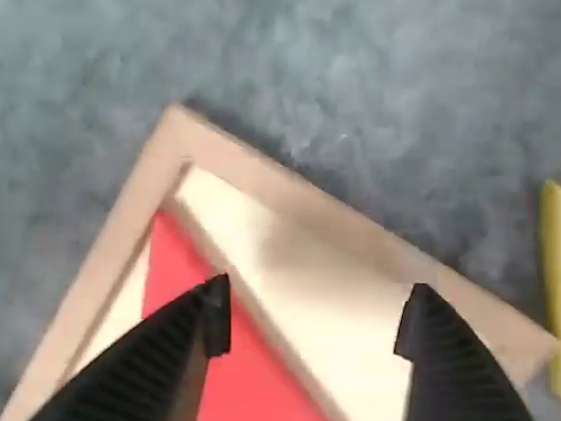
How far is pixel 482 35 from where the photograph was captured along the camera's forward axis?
12.1 centimetres

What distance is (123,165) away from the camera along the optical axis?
0.428ft

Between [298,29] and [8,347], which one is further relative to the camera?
[8,347]

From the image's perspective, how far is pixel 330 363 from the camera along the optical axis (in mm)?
150

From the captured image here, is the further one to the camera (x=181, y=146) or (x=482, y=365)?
(x=181, y=146)

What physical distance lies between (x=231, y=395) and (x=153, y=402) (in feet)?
0.220

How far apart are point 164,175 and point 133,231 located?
0.057ft

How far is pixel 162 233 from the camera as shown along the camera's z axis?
12.9 cm

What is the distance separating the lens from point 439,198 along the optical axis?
0.442ft

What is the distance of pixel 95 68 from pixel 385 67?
7.1 cm

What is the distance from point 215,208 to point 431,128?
0.059 metres

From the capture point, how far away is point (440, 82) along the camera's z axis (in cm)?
12.5

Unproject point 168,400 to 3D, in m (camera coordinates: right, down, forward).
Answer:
(-0.019, 0.032, 0.086)

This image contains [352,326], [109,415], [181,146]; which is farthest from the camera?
[352,326]

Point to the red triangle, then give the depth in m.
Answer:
(237, 392), 0.148 m

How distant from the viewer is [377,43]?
0.121 m

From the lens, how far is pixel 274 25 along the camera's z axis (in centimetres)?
12.0

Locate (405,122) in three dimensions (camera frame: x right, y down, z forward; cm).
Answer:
(3.2, -2.2, 12.8)
